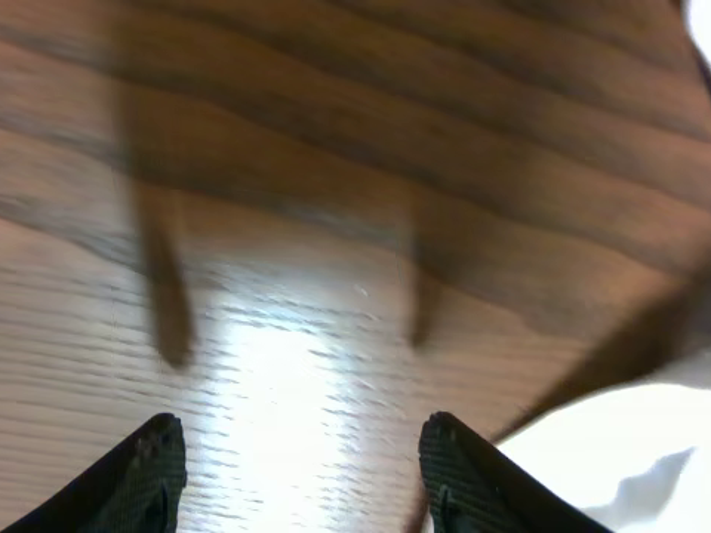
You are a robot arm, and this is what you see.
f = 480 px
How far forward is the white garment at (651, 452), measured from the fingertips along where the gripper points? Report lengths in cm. 2.0 cm
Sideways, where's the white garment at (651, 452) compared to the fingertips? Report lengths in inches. 3.6 in to the right
